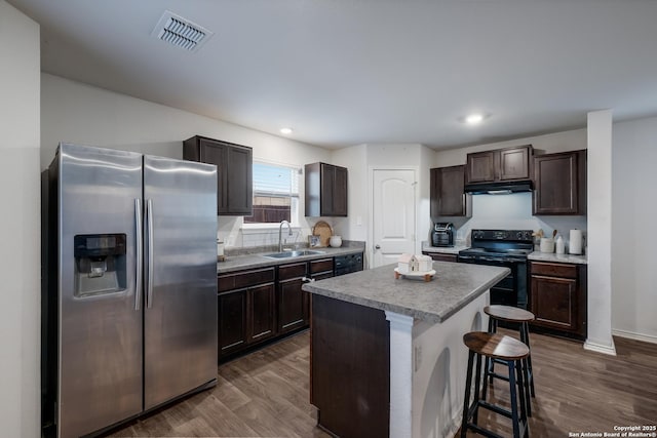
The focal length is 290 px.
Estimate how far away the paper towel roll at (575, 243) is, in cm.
354.7
